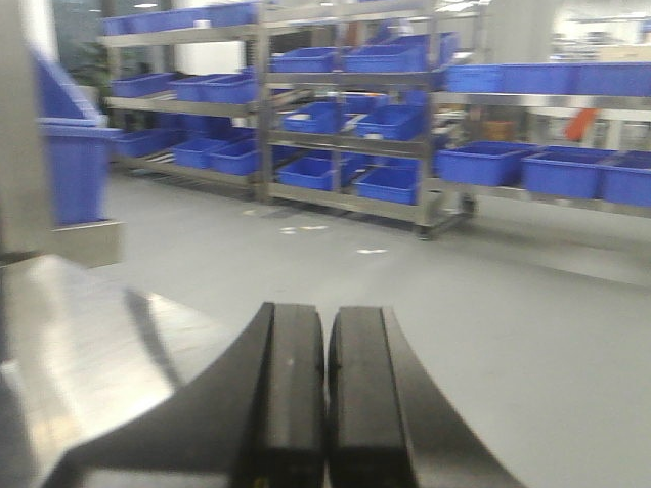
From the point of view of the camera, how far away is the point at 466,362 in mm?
1715

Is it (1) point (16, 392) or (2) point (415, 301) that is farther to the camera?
(2) point (415, 301)

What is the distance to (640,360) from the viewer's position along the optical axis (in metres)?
1.739

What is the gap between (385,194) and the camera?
100.10 inches

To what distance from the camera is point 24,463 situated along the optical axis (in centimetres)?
31.2

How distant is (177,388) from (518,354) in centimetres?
162.4

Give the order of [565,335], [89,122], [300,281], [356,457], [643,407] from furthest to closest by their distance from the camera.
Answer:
[300,281] → [565,335] → [643,407] → [89,122] → [356,457]

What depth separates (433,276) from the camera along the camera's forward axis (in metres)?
2.225

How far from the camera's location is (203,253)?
8.675ft

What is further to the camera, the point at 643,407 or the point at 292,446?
the point at 643,407

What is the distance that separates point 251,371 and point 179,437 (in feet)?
0.070

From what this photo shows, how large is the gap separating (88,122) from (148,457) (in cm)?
77.0

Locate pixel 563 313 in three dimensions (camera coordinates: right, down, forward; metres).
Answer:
(0.939, 0.273, 2.051)

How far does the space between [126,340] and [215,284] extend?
6.290ft

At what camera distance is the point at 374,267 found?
2.262 m

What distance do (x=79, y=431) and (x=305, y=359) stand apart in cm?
30.6

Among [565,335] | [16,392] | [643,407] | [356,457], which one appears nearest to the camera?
[356,457]

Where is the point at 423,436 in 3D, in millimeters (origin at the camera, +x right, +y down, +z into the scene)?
(14, 28, 76)

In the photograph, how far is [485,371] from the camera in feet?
5.551

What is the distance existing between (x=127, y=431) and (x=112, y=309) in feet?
1.481

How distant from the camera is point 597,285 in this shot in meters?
2.231

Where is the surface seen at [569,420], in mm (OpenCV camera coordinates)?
(680, 493, 1464)
